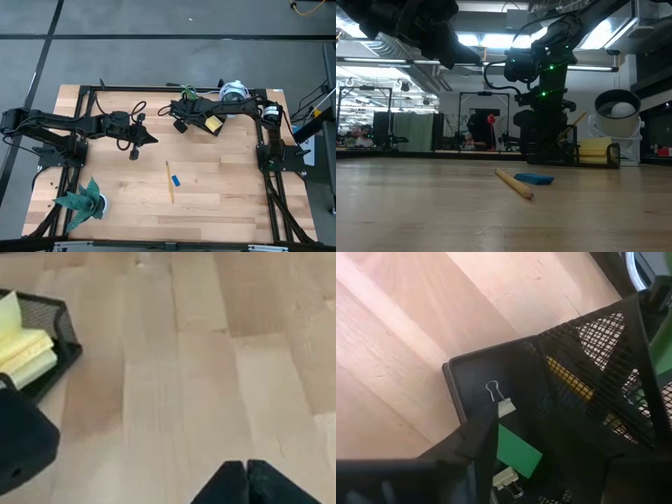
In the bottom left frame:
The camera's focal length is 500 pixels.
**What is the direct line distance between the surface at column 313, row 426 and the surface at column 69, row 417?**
Approx. 18.4 centimetres

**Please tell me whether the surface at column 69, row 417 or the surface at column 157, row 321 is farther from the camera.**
The surface at column 157, row 321

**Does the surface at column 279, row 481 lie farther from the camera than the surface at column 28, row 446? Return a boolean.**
False

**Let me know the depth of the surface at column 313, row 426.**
Approx. 35.0 centimetres

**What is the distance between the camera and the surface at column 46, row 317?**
Approx. 41.5 centimetres

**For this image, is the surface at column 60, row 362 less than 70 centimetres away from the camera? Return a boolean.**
True

